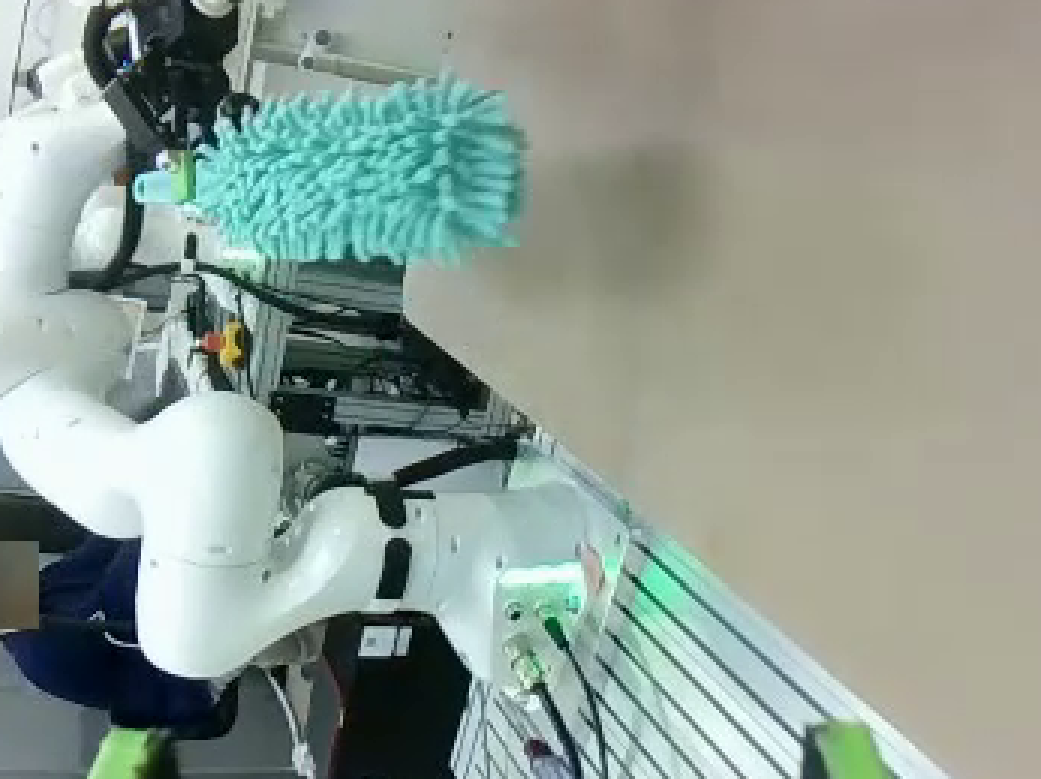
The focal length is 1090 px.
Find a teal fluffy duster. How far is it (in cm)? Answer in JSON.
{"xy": [407, 175], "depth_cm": 59.0}
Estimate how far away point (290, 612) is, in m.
0.90
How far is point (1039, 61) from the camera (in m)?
0.39
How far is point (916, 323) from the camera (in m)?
0.46
